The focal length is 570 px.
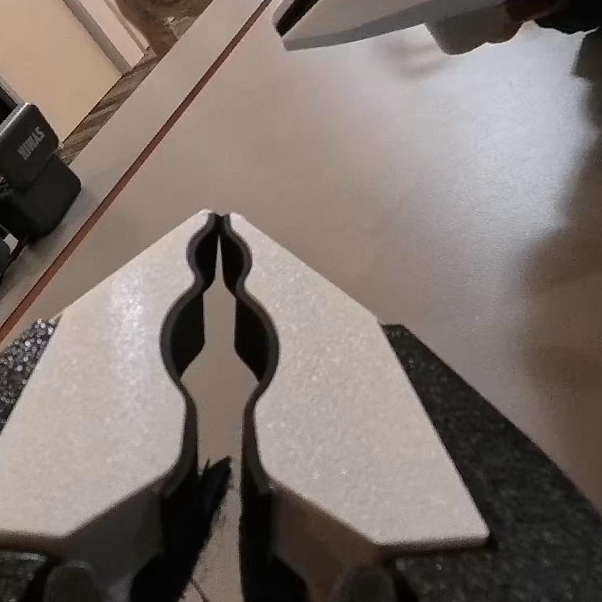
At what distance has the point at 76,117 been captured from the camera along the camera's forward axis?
160.13 inches

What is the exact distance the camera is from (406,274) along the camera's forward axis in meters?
0.212

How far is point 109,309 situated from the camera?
9.4 centimetres

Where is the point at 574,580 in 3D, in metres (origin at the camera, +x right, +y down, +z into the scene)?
(0.028, 0.029, 0.067)

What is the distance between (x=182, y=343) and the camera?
0.103 m

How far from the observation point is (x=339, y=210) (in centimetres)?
26.1

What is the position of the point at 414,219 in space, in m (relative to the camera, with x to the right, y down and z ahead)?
(0.042, -0.033, 0.231)

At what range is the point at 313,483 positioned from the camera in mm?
72

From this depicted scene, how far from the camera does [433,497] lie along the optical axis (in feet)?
0.239

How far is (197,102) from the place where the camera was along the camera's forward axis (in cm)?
48.2

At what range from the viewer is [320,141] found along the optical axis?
0.312 meters

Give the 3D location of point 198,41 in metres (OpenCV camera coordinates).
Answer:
(-0.123, -0.303, 0.627)
